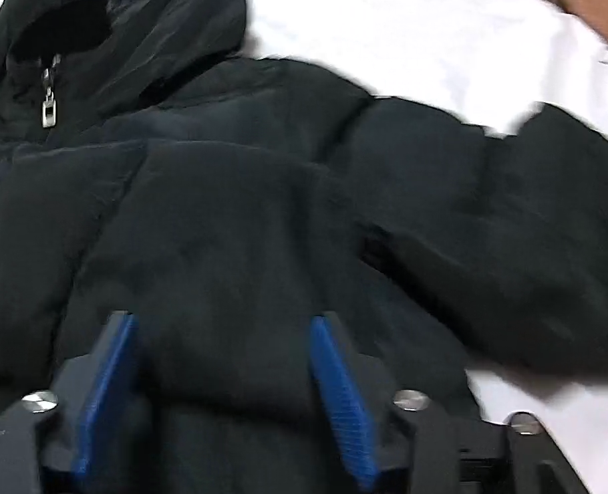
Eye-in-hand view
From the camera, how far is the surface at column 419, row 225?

Around 6.6 inches.

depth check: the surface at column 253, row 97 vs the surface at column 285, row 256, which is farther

The surface at column 253, row 97.

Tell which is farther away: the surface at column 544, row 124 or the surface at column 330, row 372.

The surface at column 544, row 124.

